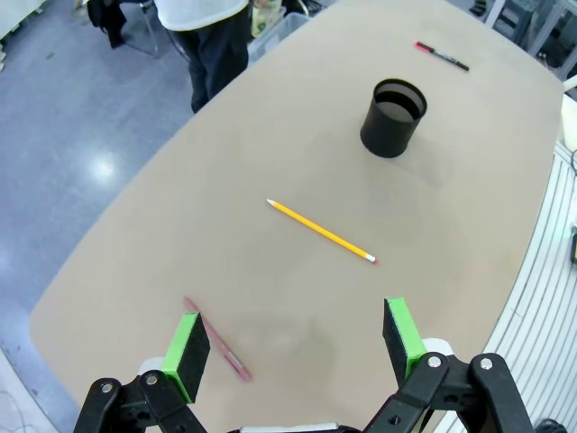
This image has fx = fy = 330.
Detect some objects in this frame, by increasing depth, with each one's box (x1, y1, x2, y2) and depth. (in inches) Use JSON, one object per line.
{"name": "pink pen", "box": [183, 296, 252, 382], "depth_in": 15.9}
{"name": "yellow pencil", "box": [267, 199, 378, 264], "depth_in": 19.0}
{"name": "black cylindrical cup", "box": [361, 78, 427, 158], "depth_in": 19.0}
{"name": "clear plastic bin", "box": [249, 13, 311, 63], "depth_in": 67.2}

